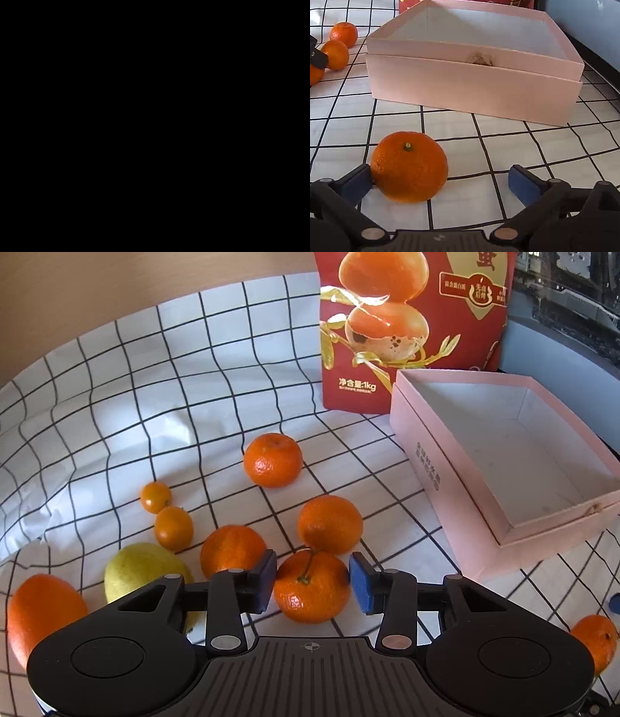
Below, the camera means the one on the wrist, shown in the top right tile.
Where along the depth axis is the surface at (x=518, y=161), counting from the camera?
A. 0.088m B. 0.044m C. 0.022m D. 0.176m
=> D. 0.176m
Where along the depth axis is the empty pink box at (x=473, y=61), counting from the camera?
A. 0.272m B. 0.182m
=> B. 0.182m
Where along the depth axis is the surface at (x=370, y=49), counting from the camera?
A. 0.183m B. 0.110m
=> A. 0.183m
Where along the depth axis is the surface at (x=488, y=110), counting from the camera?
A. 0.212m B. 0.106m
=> A. 0.212m
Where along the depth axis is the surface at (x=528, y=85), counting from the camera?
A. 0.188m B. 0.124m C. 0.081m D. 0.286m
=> A. 0.188m
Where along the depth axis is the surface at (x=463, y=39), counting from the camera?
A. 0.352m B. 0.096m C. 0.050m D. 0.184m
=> A. 0.352m
